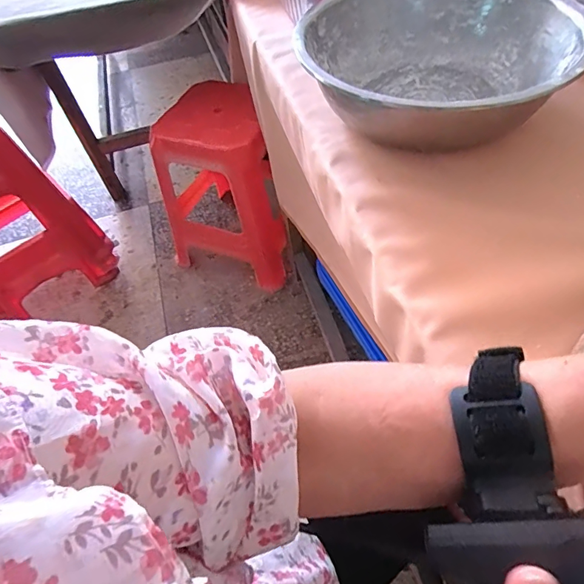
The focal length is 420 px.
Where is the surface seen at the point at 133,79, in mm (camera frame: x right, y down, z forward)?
(-792, -1066, 2056)

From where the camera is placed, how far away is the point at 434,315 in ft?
1.25

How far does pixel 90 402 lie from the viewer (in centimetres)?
17.5

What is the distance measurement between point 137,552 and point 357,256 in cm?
38.5

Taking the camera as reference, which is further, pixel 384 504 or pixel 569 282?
pixel 569 282

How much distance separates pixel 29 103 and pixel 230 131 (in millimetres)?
484

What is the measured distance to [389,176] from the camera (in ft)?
1.60

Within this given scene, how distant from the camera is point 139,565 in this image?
0.12m

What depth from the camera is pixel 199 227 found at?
126.5 cm

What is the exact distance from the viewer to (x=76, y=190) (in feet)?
5.32

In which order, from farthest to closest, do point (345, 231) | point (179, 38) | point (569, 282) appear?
point (179, 38)
point (345, 231)
point (569, 282)

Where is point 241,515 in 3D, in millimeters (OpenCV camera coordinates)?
(-22, 100, 204)

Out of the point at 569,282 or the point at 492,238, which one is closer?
the point at 569,282

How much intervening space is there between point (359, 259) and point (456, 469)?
29.8 centimetres

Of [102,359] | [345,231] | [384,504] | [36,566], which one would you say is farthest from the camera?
[345,231]

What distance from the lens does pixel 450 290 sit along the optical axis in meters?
0.40

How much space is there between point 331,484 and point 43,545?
13.6 centimetres

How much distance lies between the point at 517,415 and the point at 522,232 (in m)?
0.30

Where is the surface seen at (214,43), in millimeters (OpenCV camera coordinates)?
(-354, -1149, 1873)

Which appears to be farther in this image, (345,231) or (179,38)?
(179,38)

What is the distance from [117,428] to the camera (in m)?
0.17

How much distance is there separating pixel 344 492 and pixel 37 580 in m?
0.15

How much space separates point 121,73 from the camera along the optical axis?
2039 mm
